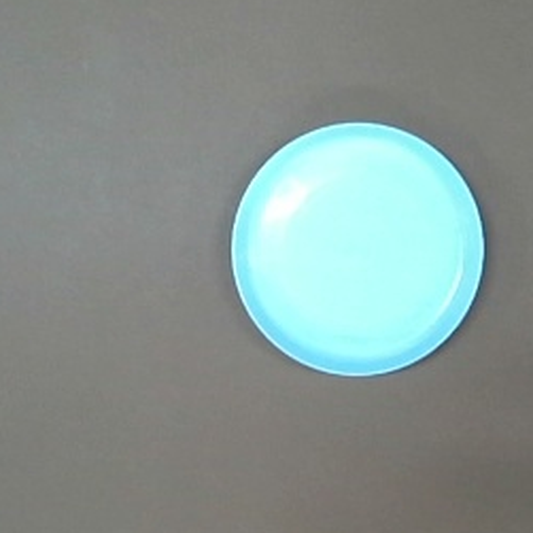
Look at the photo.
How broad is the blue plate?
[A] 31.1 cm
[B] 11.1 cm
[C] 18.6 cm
C
